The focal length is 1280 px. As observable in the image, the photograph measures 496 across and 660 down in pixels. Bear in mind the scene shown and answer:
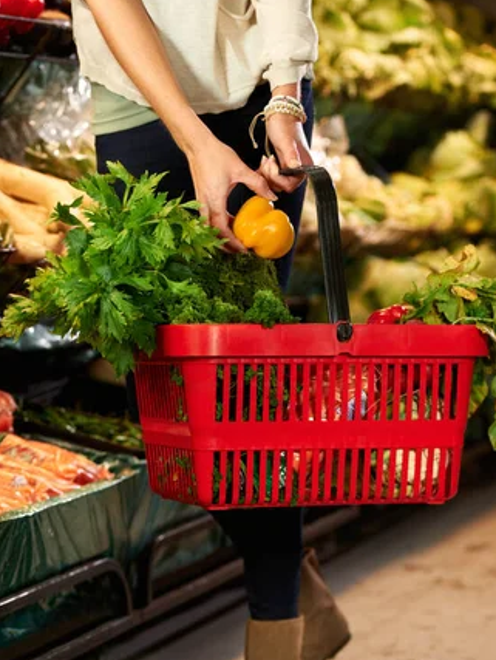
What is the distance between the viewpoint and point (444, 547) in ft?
12.9

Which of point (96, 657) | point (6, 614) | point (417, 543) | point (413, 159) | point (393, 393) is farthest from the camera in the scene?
point (413, 159)

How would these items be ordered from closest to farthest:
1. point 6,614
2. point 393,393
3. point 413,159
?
point 393,393 < point 6,614 < point 413,159

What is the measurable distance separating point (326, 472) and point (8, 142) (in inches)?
70.8

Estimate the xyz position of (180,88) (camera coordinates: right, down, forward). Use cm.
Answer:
(-11, -39, 211)

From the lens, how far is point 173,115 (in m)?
2.04

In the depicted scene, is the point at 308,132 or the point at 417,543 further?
the point at 417,543

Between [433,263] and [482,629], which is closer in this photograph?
[482,629]

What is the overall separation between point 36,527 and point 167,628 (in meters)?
0.89

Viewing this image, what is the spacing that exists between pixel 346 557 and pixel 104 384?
949 millimetres

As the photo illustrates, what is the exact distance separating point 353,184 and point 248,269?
2.48m

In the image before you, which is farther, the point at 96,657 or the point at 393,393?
the point at 96,657

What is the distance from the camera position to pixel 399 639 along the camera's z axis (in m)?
3.07

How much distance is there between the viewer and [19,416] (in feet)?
10.4

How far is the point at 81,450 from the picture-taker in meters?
2.99

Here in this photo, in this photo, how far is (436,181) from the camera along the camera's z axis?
497 centimetres

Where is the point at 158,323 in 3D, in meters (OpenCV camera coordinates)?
(-0.13, -0.01, 1.87)

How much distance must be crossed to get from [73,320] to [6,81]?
1308 mm

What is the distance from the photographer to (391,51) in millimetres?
4662

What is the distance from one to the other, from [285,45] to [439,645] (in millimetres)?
1534

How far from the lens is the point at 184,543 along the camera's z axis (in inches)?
116

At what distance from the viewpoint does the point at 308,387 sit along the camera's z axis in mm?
1841

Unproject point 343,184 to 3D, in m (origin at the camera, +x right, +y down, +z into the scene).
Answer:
(0.33, -0.49, 4.39)
